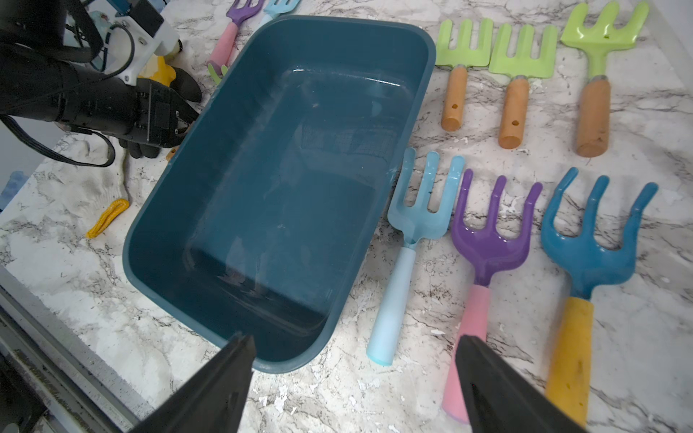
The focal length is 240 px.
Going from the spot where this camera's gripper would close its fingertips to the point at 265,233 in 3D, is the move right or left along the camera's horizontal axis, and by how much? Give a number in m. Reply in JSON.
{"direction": "left", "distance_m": 0.103}

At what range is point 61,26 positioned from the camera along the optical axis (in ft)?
0.629

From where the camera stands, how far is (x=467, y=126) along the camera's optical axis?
295 millimetres

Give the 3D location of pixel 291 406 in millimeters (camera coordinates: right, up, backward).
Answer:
(-55, -175, -237)

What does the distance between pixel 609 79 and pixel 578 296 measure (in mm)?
245

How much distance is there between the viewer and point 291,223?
29.7cm

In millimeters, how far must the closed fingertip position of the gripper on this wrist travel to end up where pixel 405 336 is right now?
163

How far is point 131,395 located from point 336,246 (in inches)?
11.24

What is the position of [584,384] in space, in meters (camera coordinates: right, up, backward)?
(0.177, -0.119, -0.182)

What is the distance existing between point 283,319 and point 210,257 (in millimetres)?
128

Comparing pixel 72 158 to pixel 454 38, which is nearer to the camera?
pixel 454 38

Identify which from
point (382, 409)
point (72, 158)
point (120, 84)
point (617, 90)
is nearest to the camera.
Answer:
point (382, 409)

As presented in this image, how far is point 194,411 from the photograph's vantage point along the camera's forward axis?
0.205 feet

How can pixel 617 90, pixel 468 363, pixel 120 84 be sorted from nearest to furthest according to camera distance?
1. pixel 468 363
2. pixel 120 84
3. pixel 617 90

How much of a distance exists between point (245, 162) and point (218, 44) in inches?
9.01

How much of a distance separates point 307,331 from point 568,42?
1.450 feet

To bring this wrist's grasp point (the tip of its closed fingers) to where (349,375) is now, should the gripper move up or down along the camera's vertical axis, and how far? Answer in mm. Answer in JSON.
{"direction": "down", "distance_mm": 95}

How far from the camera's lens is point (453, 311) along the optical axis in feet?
0.769

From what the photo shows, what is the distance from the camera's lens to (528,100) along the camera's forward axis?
271mm

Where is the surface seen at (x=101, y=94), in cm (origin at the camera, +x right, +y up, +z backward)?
(-23.5, 10.7, -23.0)

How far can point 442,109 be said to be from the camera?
1.015 ft

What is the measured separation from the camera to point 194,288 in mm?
264

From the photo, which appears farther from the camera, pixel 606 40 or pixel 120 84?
pixel 606 40

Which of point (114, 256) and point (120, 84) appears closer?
point (120, 84)

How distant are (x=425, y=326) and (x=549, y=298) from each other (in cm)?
11.3

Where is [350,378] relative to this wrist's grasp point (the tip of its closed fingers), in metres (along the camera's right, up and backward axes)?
(0.002, -0.097, -0.139)

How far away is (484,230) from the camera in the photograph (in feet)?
0.806
